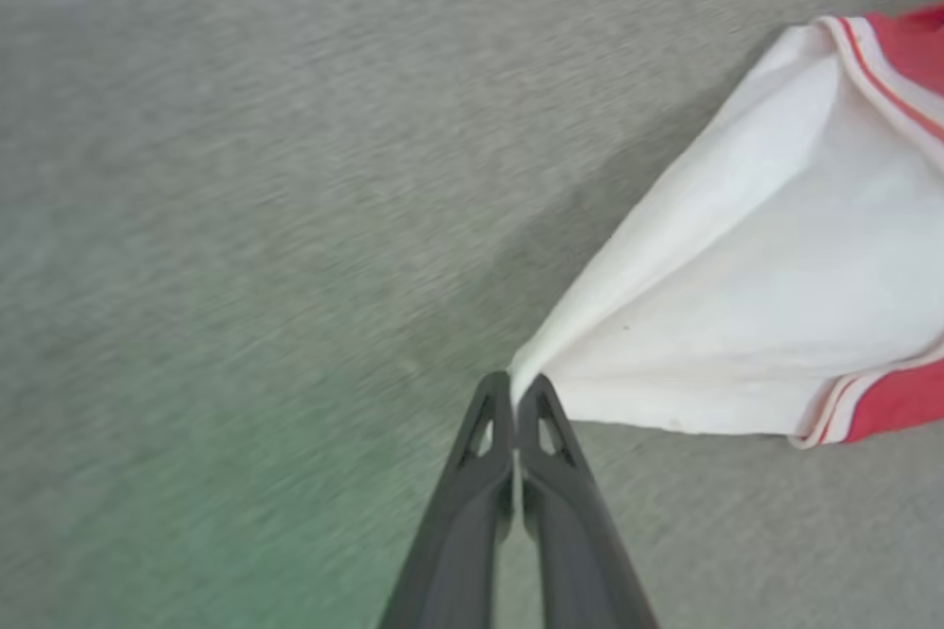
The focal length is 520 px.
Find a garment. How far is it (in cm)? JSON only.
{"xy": [803, 292], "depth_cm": 14.8}
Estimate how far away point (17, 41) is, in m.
0.130
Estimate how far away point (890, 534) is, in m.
0.164
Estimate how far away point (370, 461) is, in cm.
13.0
